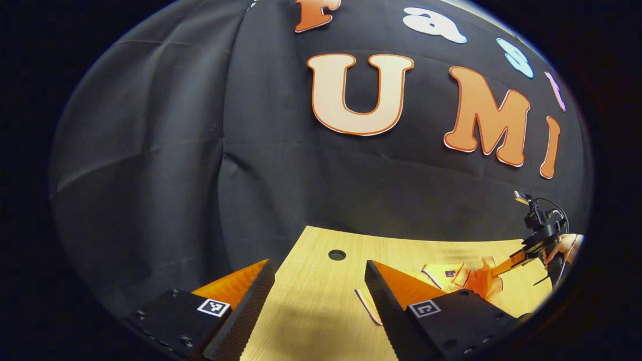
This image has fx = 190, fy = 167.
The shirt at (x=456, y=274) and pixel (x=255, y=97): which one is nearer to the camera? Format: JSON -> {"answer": "shirt at (x=456, y=274)"}
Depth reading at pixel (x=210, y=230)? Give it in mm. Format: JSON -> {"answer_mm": 511}
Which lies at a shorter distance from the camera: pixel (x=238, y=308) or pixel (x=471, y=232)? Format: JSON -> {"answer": "pixel (x=238, y=308)"}
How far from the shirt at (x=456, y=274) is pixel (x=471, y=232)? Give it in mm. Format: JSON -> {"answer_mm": 252}
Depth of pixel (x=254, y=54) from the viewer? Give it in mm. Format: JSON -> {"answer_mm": 459}
